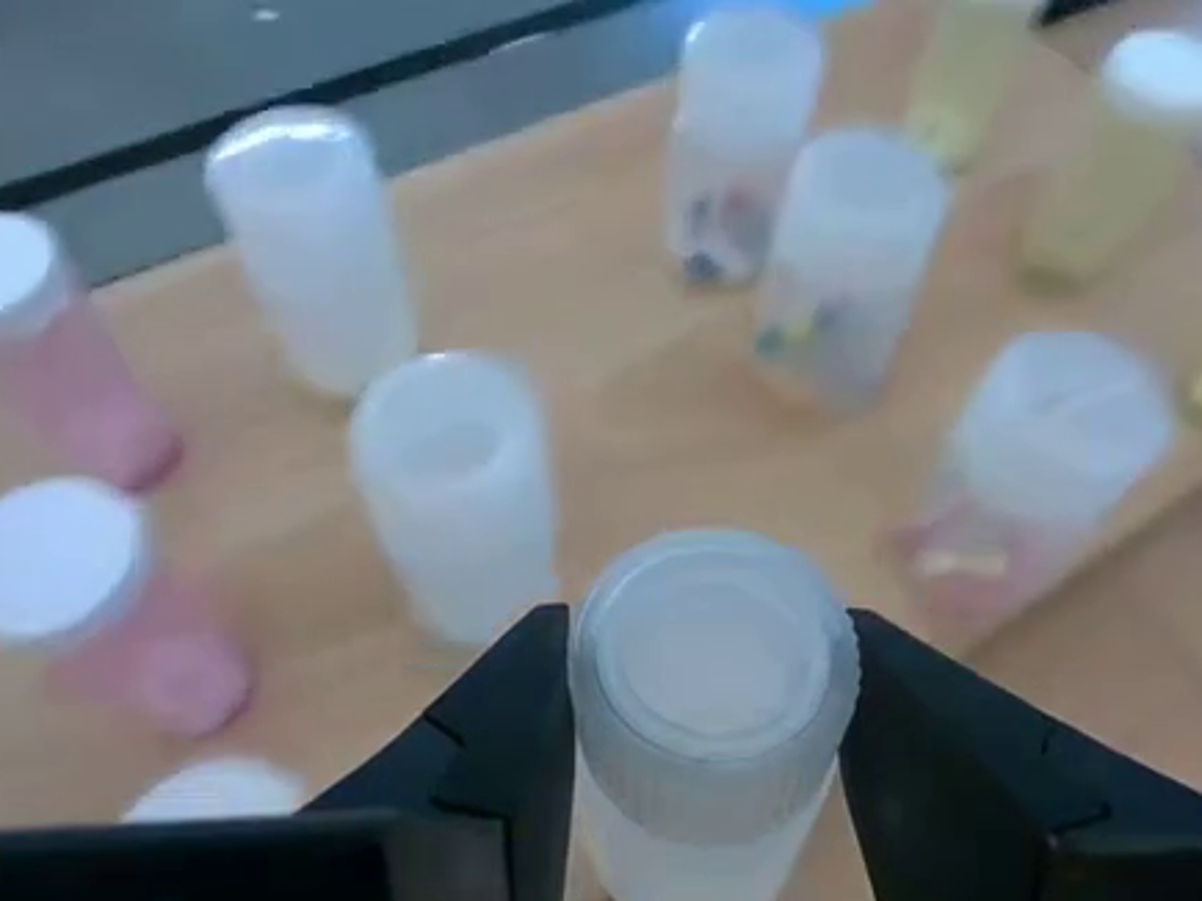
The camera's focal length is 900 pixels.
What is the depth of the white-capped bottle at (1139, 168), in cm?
22.5
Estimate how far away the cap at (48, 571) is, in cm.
13.7
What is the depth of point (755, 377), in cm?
23.0
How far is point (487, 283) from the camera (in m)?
0.241
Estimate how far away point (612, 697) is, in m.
0.091
